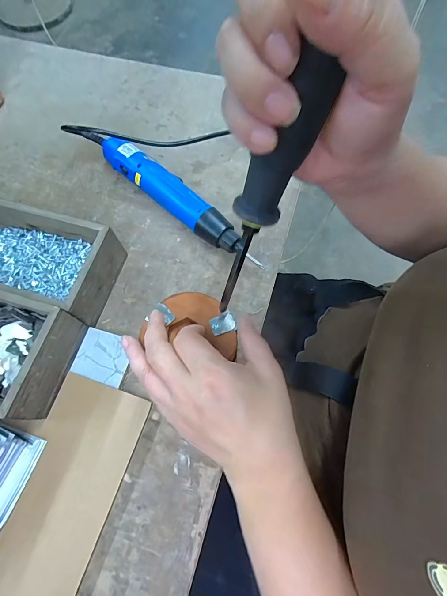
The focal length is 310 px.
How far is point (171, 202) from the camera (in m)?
0.38
